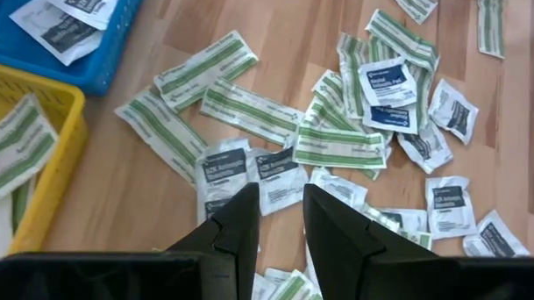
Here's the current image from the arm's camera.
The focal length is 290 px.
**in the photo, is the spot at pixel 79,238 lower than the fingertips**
Yes.

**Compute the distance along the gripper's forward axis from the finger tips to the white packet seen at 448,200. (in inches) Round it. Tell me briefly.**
It's 5 inches.

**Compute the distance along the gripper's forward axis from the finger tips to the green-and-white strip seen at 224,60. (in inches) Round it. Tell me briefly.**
It's 6 inches.

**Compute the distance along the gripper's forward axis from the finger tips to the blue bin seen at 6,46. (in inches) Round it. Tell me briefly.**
It's 5 inches.

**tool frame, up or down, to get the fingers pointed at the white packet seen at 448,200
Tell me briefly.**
It's down in the gripper's frame.

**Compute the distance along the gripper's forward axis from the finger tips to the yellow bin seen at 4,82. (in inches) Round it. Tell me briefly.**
It's 3 inches.

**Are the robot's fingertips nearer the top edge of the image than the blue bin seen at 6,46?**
No.

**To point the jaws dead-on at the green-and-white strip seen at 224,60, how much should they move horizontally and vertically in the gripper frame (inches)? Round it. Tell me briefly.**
Shift it 2 inches left and 2 inches up.

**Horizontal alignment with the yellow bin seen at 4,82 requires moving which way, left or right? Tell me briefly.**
It's left for the yellow bin seen at 4,82.

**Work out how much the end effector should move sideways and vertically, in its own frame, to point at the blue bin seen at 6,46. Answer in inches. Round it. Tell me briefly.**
Shift 8 inches left and 2 inches up.

